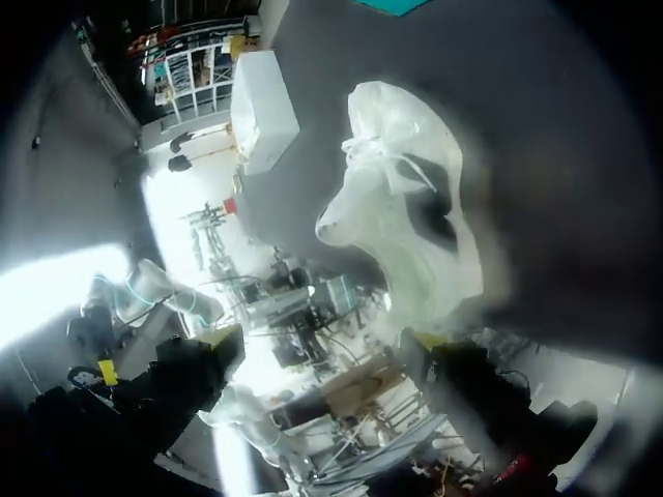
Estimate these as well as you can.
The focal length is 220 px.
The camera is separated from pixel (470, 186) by 18.3 centimeters.
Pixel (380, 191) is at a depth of 17.1 centimeters.
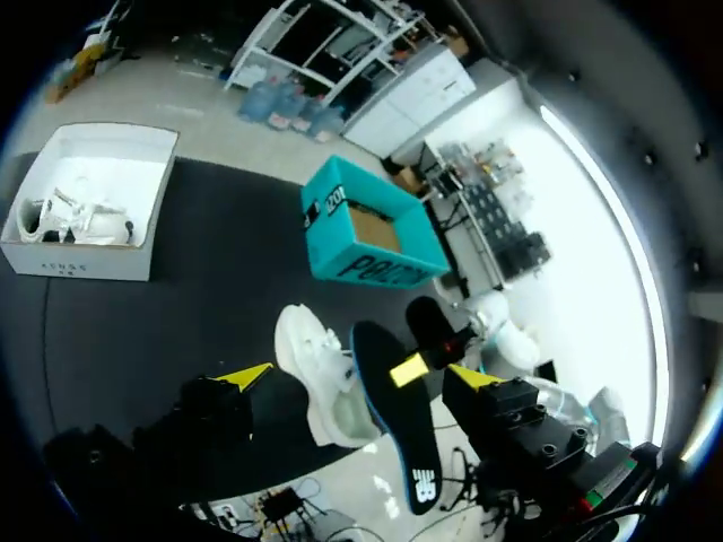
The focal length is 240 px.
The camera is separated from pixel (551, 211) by 222.3 centimeters.
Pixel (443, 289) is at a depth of 278.5 centimeters.
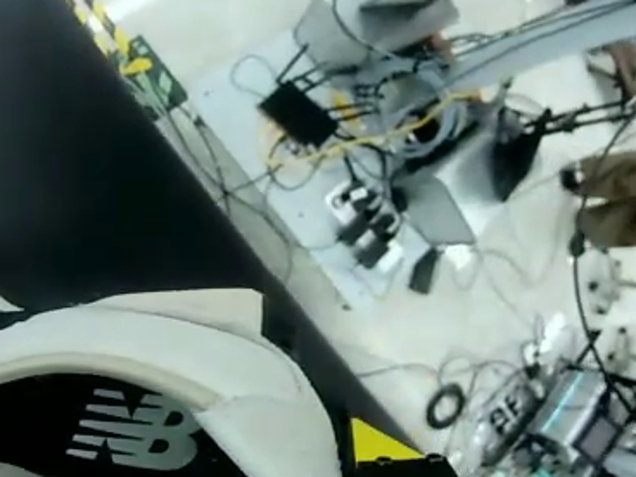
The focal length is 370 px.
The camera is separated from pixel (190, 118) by 95.1 centimeters.
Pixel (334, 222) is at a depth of 98.2 centimeters.
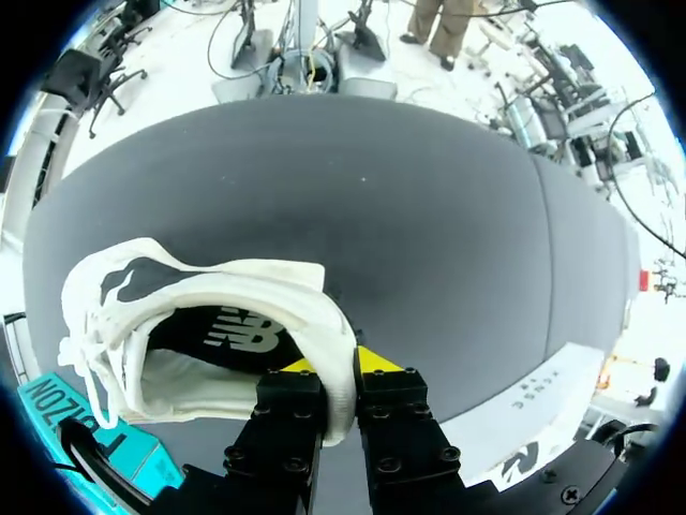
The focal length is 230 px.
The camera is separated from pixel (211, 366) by 11.9 centimeters.
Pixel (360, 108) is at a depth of 20.5 centimeters.
